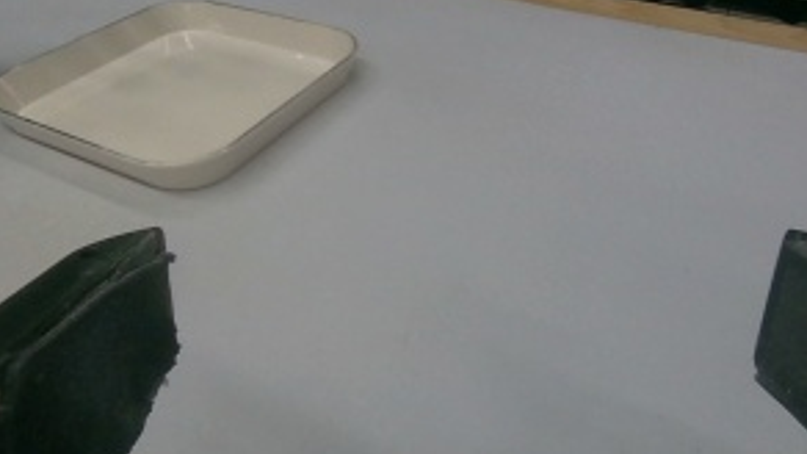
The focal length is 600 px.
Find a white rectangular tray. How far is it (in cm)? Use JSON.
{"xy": [161, 98], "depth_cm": 31.9}
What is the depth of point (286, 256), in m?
0.230
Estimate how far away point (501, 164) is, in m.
0.273
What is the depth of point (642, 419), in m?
0.175
